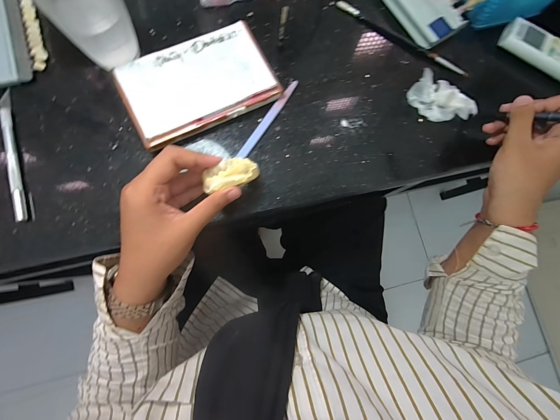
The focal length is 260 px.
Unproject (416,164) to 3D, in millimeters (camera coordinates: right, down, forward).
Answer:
(158, -52, 301)

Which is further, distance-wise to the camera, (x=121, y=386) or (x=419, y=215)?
(x=419, y=215)

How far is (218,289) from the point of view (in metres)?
0.45

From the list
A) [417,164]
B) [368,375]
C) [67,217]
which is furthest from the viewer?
[417,164]

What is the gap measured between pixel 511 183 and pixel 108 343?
1.365ft

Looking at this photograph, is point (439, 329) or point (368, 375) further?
point (439, 329)

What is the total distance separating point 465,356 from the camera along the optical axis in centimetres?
21.8

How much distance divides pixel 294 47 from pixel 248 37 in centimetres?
6.0

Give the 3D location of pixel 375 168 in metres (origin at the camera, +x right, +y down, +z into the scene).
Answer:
(0.108, -0.048, 0.295)

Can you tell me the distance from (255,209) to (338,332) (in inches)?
5.78

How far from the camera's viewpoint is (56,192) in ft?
0.84

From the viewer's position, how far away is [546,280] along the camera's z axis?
1066 mm

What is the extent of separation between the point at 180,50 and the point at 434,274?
15.79 inches

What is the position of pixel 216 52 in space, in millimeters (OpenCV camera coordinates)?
(-68, -169, 278)

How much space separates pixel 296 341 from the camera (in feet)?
0.80

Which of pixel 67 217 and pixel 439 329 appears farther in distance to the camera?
pixel 439 329

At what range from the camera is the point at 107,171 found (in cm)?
26.5

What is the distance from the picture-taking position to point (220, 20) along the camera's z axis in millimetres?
309

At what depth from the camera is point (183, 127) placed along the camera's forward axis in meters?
0.27

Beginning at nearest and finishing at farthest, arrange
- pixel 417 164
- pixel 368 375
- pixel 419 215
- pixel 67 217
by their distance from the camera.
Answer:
pixel 368 375, pixel 67 217, pixel 417 164, pixel 419 215

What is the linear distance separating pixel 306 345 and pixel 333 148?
0.20 meters

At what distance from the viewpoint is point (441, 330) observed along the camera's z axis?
32.0 centimetres

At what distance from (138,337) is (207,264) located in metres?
0.21
